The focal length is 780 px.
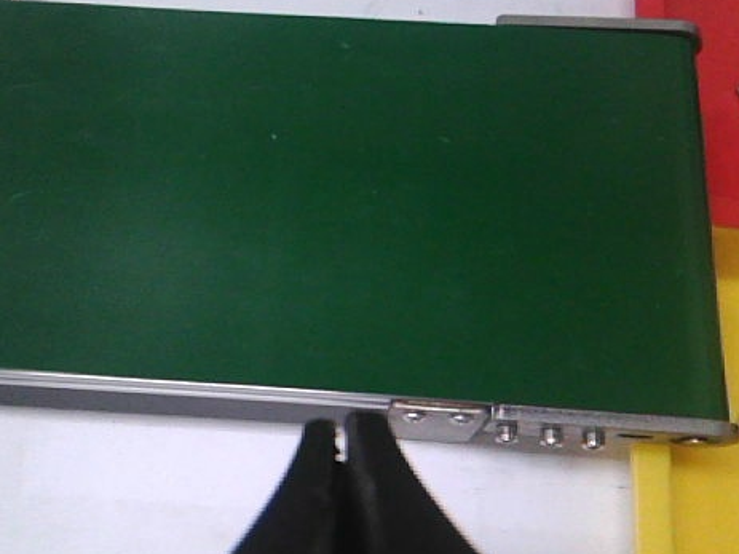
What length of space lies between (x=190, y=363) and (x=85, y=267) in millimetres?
53

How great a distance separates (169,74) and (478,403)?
17.0 cm

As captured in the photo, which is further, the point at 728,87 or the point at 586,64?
the point at 728,87

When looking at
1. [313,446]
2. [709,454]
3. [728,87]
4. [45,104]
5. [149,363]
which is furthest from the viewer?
[728,87]

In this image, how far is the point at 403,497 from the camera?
3.57 inches

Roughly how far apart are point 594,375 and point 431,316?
57 millimetres

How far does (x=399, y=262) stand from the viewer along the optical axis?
0.914ft

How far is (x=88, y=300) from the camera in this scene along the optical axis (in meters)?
0.273

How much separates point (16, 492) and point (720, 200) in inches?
12.20

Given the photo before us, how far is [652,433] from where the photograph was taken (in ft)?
0.867

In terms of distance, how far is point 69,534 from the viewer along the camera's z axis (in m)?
0.311

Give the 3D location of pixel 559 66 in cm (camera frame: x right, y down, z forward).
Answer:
(7.3, -8.1, 30.7)

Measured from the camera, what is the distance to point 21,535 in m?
0.310

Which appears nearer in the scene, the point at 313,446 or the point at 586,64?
the point at 313,446

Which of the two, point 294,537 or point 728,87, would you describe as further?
point 728,87

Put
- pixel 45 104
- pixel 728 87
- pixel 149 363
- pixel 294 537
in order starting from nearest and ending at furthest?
1. pixel 294 537
2. pixel 149 363
3. pixel 45 104
4. pixel 728 87

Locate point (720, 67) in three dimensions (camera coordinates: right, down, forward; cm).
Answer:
(16.8, -10.0, 38.5)

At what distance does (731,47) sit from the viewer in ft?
1.277

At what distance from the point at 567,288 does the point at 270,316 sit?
0.340 feet

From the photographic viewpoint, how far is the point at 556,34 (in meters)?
0.311

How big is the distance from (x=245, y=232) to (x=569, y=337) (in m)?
0.119

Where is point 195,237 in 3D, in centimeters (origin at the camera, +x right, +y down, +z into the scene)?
(-6.3, -1.4, 28.1)

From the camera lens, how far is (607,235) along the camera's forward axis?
0.284 m
